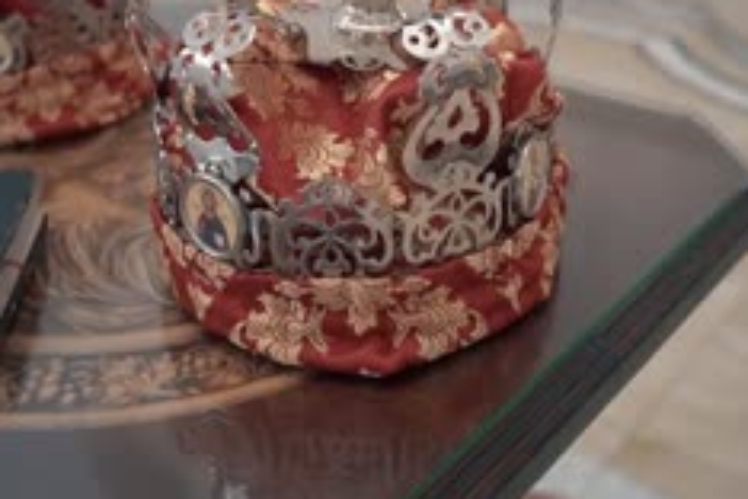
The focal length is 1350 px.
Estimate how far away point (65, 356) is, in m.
0.685
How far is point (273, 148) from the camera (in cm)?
65.8
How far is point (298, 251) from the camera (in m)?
0.654
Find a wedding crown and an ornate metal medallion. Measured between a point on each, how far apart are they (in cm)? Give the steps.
Wedding crown: pixel (353, 119), depth ≈ 66.4 cm
Ornate metal medallion: pixel (532, 174), depth ≈ 69.5 cm
Offset in the image plane ≈ 9.6 cm
Depth offset = 69.5 - 66.4 = 3.1 cm
Total distance = √(offset in the image plane² + depth offset²) = √(9.6² + 3.1²) = 10.1 cm
